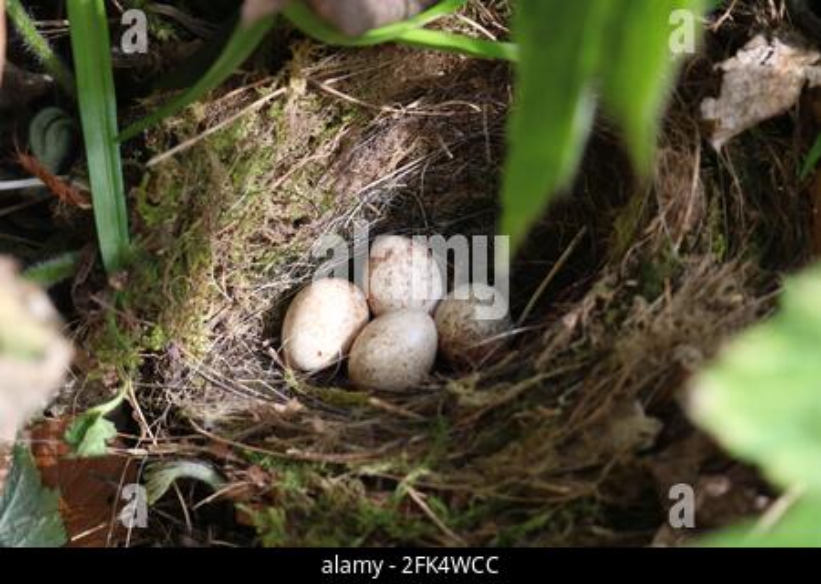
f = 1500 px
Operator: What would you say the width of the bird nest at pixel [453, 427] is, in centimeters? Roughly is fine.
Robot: 12 centimeters
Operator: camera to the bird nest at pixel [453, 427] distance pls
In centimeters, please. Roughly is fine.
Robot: 26 centimeters
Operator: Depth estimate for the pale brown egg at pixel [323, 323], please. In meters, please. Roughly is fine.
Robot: 0.30 meters
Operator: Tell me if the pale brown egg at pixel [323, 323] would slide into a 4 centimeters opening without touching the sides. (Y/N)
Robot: Y
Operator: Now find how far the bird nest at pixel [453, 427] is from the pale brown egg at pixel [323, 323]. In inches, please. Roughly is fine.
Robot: 2 inches
